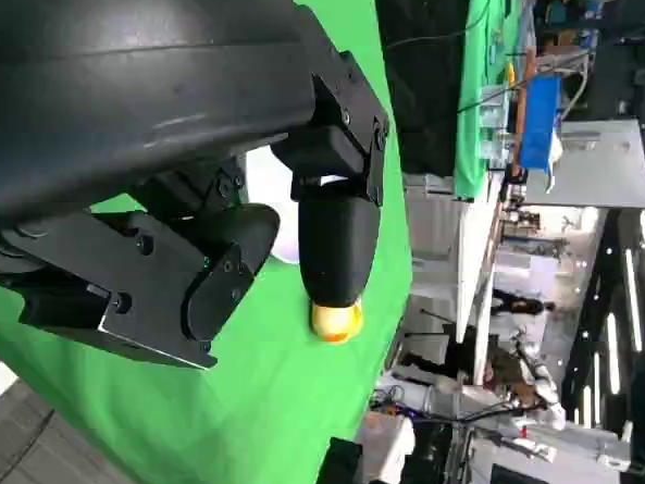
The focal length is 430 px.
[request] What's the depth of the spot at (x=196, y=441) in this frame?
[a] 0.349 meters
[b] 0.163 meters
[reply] [a]
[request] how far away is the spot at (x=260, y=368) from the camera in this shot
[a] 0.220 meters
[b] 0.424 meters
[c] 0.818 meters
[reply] [b]
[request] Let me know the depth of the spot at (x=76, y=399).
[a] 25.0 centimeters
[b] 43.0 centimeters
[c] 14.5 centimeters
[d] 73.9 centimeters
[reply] [a]
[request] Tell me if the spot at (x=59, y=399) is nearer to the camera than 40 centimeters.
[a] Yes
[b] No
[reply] [a]
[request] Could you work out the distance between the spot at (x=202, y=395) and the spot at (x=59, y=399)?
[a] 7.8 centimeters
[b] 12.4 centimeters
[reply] [b]
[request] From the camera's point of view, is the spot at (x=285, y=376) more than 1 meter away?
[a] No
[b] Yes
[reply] [a]
